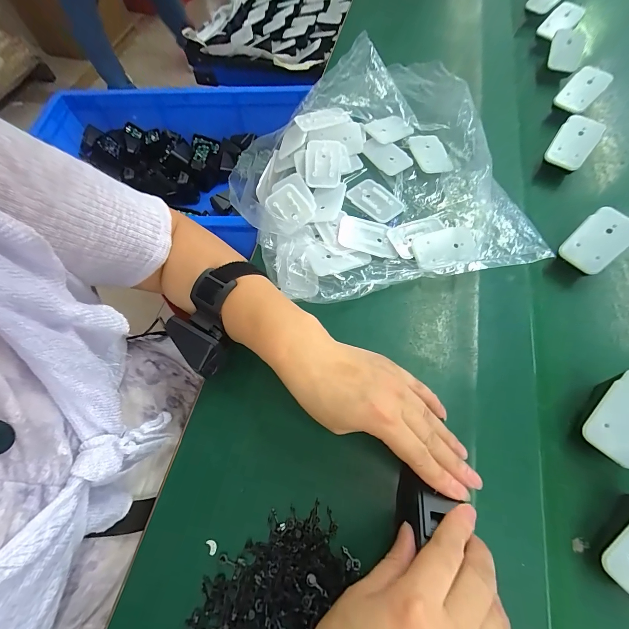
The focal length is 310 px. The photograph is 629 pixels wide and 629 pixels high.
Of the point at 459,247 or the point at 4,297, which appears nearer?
the point at 4,297

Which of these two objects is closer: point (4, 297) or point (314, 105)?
point (4, 297)

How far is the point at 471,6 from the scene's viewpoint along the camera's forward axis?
1.652 ft

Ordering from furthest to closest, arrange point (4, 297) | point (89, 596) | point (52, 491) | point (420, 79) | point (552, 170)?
point (552, 170), point (420, 79), point (89, 596), point (52, 491), point (4, 297)

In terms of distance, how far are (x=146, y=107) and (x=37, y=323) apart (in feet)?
2.453

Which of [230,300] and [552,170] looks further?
[552,170]

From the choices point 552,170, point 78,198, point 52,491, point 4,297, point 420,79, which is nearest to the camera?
point 4,297

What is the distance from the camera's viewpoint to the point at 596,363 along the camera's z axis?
0.927 ft

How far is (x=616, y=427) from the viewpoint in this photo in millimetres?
232

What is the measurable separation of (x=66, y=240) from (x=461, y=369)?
32.7 centimetres

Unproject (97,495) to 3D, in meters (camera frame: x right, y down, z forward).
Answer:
(-0.156, 0.130, 0.220)

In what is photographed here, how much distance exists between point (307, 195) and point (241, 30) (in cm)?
74.9

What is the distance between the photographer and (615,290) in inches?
11.97

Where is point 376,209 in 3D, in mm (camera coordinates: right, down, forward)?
(73, -124, 360)

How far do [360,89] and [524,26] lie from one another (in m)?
0.369

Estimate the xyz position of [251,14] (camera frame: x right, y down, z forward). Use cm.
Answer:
(-17.1, -81.5, 82.8)

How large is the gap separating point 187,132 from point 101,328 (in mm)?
690

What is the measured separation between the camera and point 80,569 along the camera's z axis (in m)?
0.235

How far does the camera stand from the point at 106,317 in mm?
216

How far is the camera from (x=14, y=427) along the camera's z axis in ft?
0.523

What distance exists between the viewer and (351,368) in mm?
221

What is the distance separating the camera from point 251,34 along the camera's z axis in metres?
0.786

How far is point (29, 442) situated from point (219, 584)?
16.6cm
